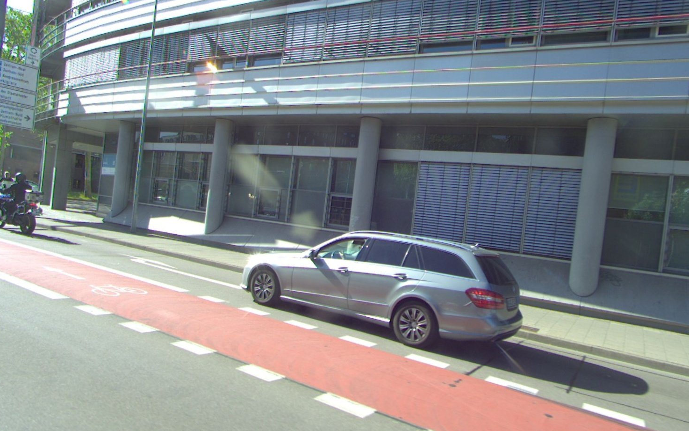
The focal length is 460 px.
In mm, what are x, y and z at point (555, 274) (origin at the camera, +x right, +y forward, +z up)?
(5048, 10839, -1357)

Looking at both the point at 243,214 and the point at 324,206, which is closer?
the point at 324,206

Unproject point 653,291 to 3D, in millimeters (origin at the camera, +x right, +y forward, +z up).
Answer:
(6768, 9867, -1598)

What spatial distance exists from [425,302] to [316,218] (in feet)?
29.2

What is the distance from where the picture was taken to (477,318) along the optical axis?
592cm

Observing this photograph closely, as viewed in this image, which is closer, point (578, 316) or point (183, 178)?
point (578, 316)

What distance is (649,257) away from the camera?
10.4m

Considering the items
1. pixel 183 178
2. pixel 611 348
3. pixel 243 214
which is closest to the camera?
pixel 611 348

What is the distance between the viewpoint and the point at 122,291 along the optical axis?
765cm

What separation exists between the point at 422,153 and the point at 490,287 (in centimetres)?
748

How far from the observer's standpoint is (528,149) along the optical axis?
464 inches

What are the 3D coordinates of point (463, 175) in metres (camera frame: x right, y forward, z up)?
(3.23, 12.42, 1.03)

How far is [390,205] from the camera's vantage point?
44.9 feet

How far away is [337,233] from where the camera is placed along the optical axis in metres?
14.2

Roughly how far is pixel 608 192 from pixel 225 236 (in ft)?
38.0

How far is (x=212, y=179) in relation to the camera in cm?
1636

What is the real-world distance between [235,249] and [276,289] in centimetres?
795

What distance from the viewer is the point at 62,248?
12.1 metres

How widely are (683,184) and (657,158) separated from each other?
2.59 feet

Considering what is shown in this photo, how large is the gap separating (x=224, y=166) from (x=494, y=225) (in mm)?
9453

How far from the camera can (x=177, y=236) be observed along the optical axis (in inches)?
674

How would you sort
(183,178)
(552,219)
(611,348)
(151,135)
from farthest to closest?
(183,178)
(151,135)
(552,219)
(611,348)

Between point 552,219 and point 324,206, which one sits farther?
point 324,206
